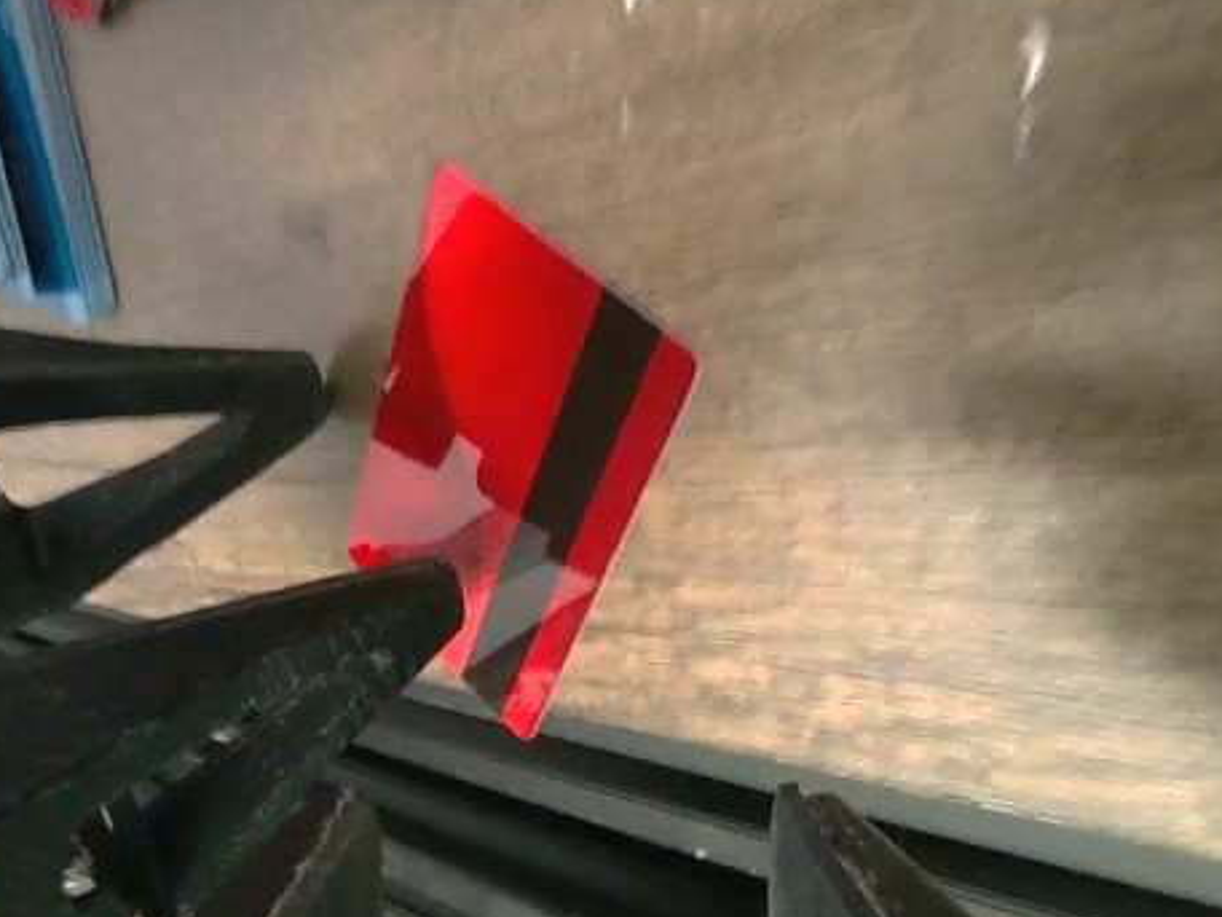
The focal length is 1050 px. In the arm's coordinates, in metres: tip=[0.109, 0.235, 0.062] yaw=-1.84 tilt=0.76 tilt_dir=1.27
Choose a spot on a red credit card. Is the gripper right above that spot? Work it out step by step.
Red credit card: pixel (537, 392)
Where the gripper would land: (869, 630)
Error right in the picture: about -0.057 m
Error up in the picture: about 0.018 m
Picture right, in the arm's axes = (cos(yaw), sin(yaw)) = (cos(-1.84), sin(-1.84)) = (-0.266, -0.964)
Picture up, in the arm's axes = (-sin(yaw), cos(yaw)) = (0.964, -0.266)
Move = error right * picture right + error up * picture up = -0.057 * (-0.266, -0.964) + 0.018 * (0.964, -0.266) = (0.033, 0.050) m
Target = tip + move = (0.109, 0.235) + (0.033, 0.050) = (0.142, 0.285) m
Length of the move = sqrt(0.033^2 + 0.050^2) = 0.060 m
Lined up (within 0.02 m)? 0.060 >= 0.02, so no
